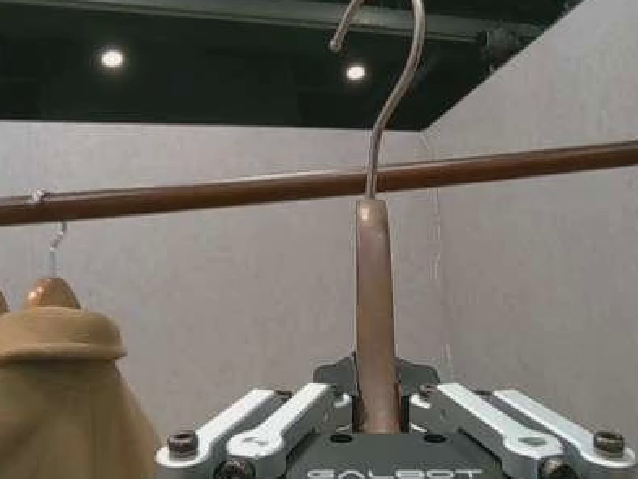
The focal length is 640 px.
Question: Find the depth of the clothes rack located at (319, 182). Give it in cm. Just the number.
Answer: 51.7

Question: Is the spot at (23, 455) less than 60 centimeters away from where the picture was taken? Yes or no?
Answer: Yes.

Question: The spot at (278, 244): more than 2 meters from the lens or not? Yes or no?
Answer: Yes.

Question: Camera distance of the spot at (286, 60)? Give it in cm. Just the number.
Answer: 427.7

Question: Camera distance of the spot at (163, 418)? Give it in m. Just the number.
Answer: 2.094

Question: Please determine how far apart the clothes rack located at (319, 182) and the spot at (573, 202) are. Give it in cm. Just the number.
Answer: 155.0

